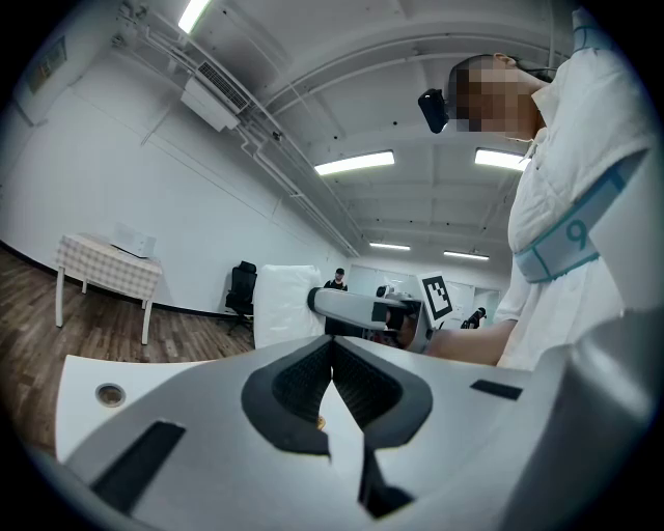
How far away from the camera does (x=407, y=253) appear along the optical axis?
530.1cm

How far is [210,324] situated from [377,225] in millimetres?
5060

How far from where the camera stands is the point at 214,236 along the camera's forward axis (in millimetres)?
2244

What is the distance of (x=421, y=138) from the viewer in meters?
1.89

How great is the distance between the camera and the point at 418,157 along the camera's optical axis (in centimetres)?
236.0

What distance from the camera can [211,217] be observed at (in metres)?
2.14

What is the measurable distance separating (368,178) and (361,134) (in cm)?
121.6

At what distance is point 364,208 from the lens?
4.59 metres

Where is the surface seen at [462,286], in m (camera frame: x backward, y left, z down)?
(-4.050, -4.035, 0.746)

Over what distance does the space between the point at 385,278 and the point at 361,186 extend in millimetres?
3246

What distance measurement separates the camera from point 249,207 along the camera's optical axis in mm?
2710

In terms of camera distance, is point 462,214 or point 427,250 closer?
point 462,214

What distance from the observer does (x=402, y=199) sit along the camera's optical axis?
12.101ft

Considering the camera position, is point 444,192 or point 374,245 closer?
point 444,192

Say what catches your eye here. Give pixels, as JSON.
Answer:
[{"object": "pack", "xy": [285, 304]}]

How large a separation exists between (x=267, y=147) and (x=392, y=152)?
2.21 metres

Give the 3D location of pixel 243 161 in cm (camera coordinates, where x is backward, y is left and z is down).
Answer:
(-237.8, 165.2, -188.7)

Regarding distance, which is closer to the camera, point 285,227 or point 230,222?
point 230,222
